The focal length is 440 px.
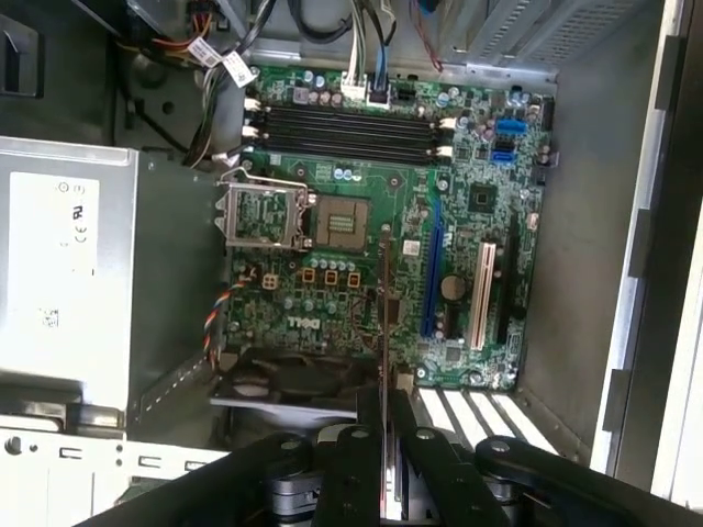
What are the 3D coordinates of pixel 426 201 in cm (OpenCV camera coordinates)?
(6.0, -5.3, 34.8)

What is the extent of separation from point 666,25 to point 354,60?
0.18 metres

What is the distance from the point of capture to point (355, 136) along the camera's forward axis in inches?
13.34

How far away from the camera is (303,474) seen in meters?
0.10

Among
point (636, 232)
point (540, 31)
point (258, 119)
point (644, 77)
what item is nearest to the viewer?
point (636, 232)

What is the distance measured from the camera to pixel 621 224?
250 millimetres

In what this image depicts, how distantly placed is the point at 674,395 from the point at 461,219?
0.625ft

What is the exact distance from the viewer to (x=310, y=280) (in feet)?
1.14

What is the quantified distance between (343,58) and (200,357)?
258 millimetres

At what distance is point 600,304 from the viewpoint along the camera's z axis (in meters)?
0.26

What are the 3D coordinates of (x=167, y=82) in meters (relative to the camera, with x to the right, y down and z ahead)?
(-0.149, -0.150, 0.348)

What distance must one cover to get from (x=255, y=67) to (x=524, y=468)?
33.4 cm

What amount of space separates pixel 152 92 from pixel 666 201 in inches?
14.18

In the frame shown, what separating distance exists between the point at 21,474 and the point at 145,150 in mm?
245

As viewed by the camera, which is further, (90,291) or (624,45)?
(624,45)

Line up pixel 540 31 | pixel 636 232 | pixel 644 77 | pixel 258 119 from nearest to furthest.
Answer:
pixel 636 232
pixel 644 77
pixel 540 31
pixel 258 119

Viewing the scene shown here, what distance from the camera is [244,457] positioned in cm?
10.0

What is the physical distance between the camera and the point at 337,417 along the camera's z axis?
22.1cm

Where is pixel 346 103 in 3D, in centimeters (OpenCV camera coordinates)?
(-0.4, -12.8, 33.8)

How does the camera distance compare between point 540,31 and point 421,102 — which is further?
point 421,102

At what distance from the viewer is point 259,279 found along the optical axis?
355mm

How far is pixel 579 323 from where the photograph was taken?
0.28m
